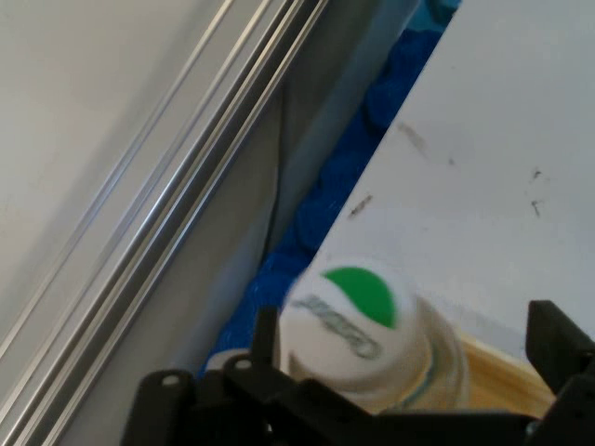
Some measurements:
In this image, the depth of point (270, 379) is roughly 4.9 inches.
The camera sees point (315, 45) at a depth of 23.7 inches.
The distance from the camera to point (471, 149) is 13.5 inches.
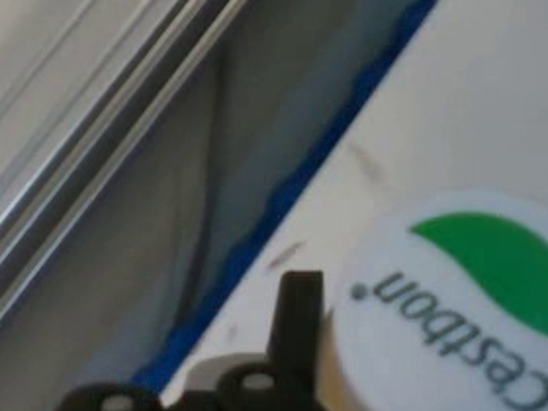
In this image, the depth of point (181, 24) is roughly 24.7 inches.
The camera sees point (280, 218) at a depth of 30.4 inches.
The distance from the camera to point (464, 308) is 6.0 inches.
